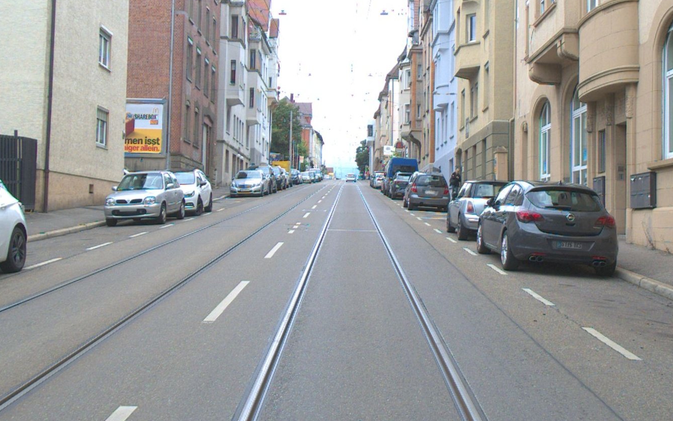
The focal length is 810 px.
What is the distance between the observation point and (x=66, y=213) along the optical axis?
2533cm

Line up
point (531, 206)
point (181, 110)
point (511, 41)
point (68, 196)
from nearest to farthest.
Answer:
point (531, 206), point (68, 196), point (511, 41), point (181, 110)

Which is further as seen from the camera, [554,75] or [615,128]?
[554,75]

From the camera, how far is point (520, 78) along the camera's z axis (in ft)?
94.8

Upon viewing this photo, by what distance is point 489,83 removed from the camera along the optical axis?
36.5 m

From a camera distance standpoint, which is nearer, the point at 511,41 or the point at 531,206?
the point at 531,206

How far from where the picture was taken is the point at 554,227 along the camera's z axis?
41.9 ft

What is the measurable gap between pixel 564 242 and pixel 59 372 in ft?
28.0

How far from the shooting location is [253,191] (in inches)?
1785

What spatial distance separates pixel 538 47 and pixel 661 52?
694 cm

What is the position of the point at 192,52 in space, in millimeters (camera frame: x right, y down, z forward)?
(-8104, -8470, 45834)

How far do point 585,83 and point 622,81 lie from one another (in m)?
1.68

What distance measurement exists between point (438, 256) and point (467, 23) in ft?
83.2

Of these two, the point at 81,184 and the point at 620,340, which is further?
the point at 81,184

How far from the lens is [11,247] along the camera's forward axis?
11535mm

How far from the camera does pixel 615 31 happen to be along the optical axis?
17.3 m

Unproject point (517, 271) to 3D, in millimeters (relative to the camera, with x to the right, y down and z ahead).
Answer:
(2919, 936, 13106)

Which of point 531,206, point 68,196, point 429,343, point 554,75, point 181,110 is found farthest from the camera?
point 181,110

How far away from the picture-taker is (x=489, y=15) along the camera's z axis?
36.4 meters

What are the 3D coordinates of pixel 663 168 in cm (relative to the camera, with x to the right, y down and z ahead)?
(639, -78, 1573)

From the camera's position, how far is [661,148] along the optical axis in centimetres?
1609

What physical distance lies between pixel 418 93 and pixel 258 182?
85.0ft

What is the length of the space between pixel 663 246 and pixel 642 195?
1338mm
